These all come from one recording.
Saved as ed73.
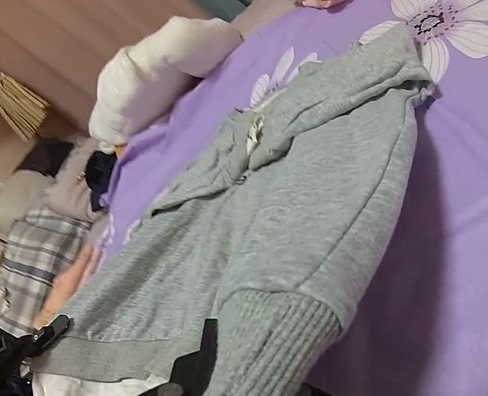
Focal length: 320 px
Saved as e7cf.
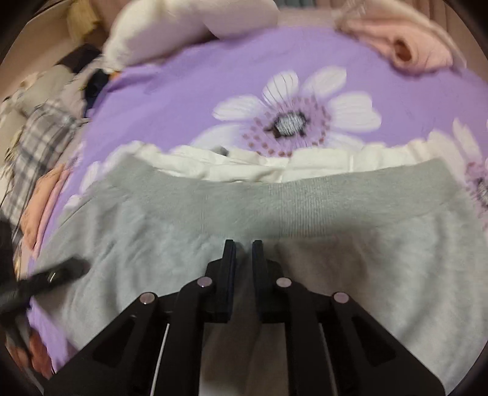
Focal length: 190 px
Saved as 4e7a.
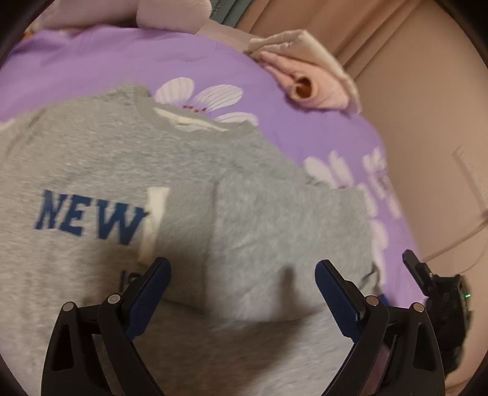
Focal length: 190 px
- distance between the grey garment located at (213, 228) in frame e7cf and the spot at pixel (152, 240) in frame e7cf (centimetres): 5.2
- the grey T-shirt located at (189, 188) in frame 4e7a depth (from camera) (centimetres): 14.9
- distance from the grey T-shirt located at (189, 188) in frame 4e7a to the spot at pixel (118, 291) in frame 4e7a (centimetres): 9.5
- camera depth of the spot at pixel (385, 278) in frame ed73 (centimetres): 16.7
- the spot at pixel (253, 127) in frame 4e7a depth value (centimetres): 24.4
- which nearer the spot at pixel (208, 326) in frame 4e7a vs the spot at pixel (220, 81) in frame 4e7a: spot at pixel (208, 326) in frame 4e7a
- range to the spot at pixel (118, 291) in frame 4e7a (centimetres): 8.7
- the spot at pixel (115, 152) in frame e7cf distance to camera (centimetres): 28.8
